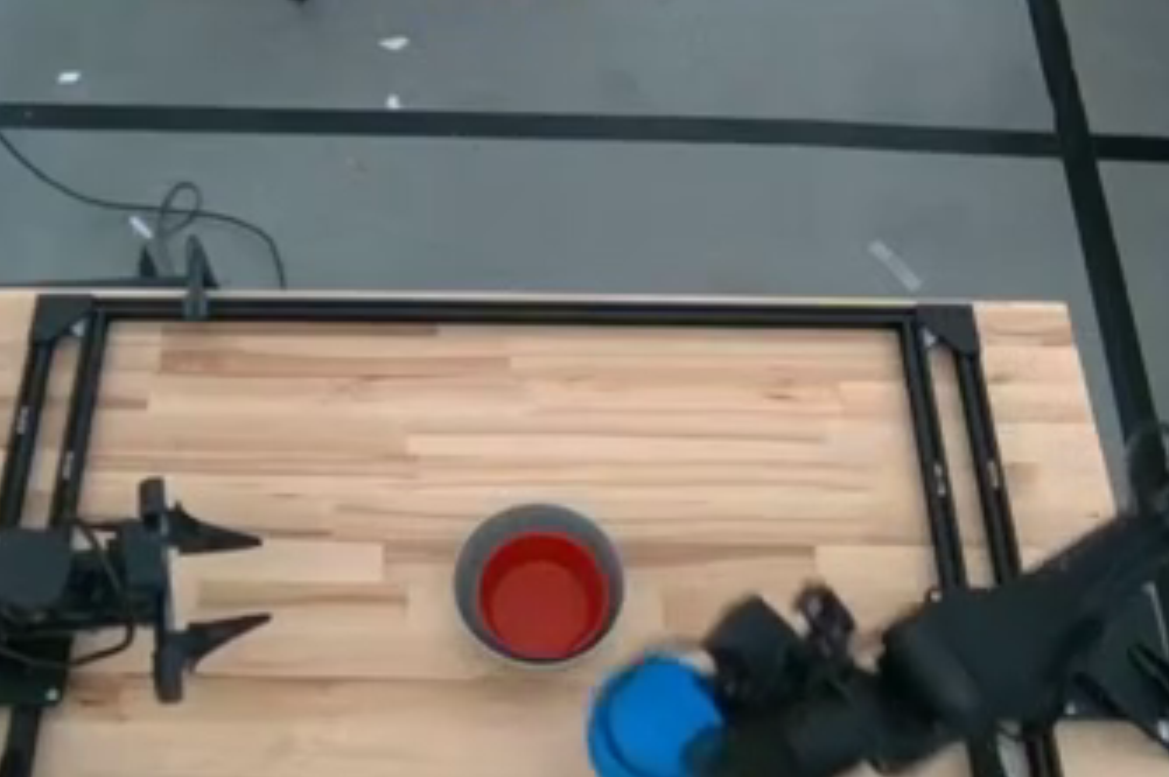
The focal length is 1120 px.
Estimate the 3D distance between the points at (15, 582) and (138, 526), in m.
0.099
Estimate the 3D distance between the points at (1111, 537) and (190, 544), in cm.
68.4
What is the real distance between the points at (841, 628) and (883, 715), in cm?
16.0
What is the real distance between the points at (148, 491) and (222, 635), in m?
0.133
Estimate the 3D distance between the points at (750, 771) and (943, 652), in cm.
14.0
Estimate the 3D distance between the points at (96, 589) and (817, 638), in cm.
55.7
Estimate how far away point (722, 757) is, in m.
0.785
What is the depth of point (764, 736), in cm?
68.8
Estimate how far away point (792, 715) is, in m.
0.700
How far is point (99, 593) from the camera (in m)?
0.876
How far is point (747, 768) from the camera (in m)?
0.710
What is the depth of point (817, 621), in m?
0.830
